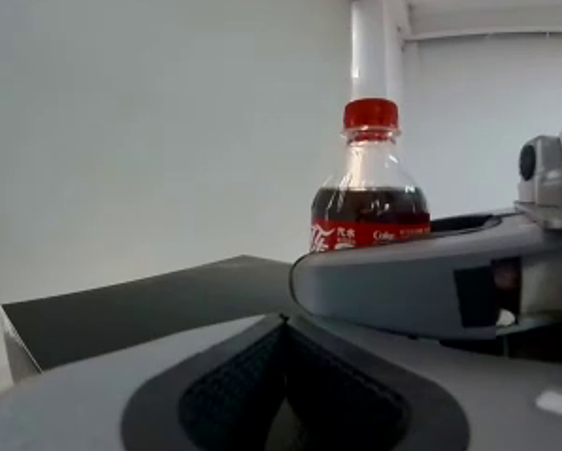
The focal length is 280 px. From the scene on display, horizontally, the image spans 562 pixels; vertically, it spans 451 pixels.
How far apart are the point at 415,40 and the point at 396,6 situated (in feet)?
1.843

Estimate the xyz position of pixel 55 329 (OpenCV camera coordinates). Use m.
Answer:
(-0.174, 0.087, 0.188)

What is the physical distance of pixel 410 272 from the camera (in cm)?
9.0

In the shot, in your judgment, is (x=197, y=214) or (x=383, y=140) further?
(x=197, y=214)

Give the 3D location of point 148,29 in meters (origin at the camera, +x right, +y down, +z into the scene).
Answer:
(-0.283, -0.400, 0.474)

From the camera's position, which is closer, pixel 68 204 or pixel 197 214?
pixel 68 204

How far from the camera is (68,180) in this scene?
0.415m

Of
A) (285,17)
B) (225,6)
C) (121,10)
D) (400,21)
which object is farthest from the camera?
(400,21)

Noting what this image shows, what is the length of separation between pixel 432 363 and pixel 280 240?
96.9 cm

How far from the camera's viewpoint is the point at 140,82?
0.493 metres

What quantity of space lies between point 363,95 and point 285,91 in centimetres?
88.3

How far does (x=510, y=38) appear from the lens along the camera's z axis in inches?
70.49

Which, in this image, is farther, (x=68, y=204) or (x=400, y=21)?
(x=400, y=21)

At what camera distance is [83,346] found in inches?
6.92

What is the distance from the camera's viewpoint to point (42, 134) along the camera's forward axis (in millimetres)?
363

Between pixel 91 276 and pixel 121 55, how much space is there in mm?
423

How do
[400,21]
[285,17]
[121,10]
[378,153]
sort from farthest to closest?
[400,21] > [285,17] > [121,10] > [378,153]

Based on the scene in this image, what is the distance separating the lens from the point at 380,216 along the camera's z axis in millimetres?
123

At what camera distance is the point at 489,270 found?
81 mm

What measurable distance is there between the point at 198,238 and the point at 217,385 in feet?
2.137

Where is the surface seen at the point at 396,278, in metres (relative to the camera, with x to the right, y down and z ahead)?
(0.039, 0.018, 0.092)

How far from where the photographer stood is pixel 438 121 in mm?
2239

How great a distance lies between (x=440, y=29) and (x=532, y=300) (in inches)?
116.90
